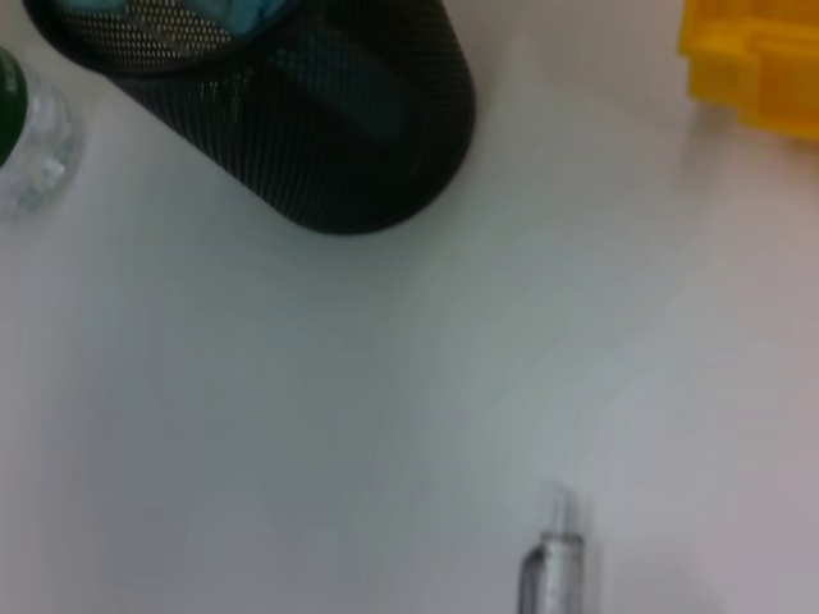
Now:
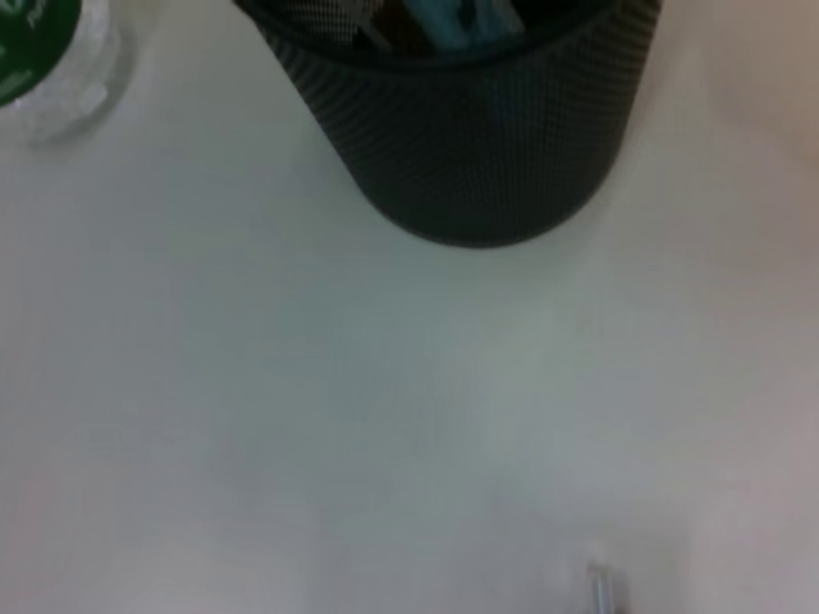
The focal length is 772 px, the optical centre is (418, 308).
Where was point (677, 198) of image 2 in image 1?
[527, 161]
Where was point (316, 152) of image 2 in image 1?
[234, 182]
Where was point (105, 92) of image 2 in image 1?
[62, 168]
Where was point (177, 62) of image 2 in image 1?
[118, 133]
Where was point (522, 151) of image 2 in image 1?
[343, 132]
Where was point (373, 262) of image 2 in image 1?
[289, 262]
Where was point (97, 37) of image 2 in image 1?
[46, 123]
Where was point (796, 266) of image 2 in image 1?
[632, 196]
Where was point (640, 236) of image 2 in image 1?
[501, 197]
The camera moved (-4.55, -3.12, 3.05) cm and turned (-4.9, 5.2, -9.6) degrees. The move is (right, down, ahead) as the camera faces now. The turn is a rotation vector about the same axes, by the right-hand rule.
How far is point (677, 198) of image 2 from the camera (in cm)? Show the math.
In image 1: (527, 161)
Lens distortion: small
With the camera's turn undone = (527, 161) rotated by (4.9, -5.2, 9.6) degrees = (487, 108)
Parallax in x = 487 - 677 = -190 px
Pixels from centre = 487 - 418 = 69 px
Depth = (focal length * move right - pixels from centre * move ahead) / parallax = (772 * (-4.55) - 69 * 3.05) / (-190) = (-3512.6 - 210.45) / (-190) = -3723.05 / (-190) = 19.6 cm
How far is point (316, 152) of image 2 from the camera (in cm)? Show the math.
In image 1: (234, 182)
Lens distortion: small
With the camera's turn undone = (234, 182) rotated by (4.9, -5.2, 9.6) degrees = (185, 73)
Parallax in x = 185 - 316 = -131 px
Pixels from centre = 185 - 418 = -233 px
Depth = (focal length * move right - pixels from centre * move ahead) / parallax = (772 * (-4.55) - (-233) * 3.05) / (-131) = (-3512.6 - (-710.65)) / (-131) = -2801.95 / (-131) = 21.4 cm
